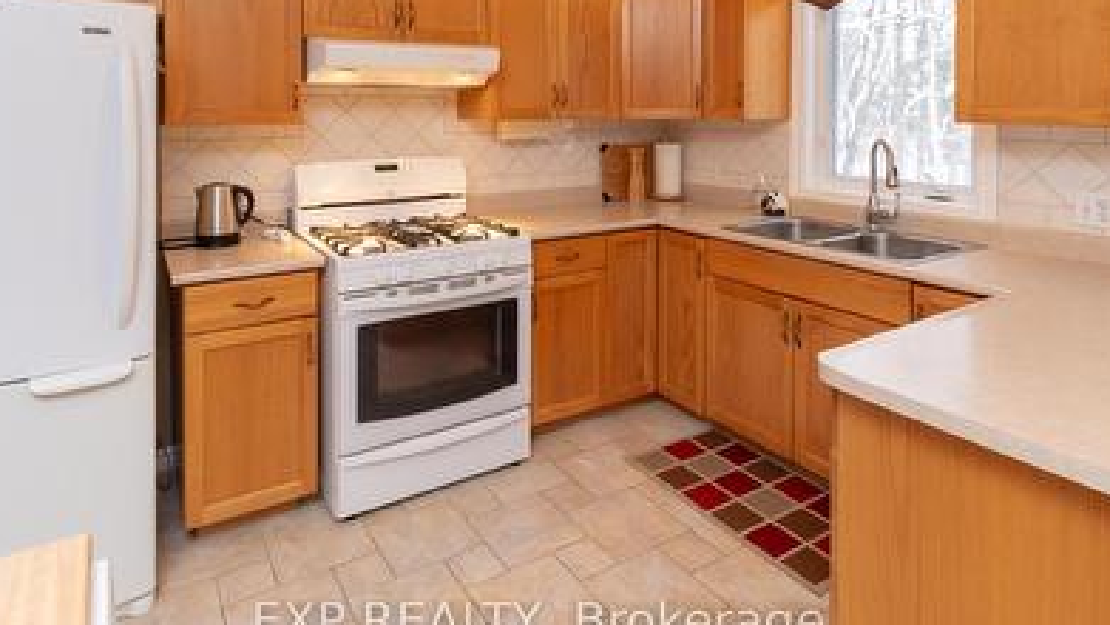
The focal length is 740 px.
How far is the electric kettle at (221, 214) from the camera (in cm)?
269.1
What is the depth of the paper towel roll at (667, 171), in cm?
397.3
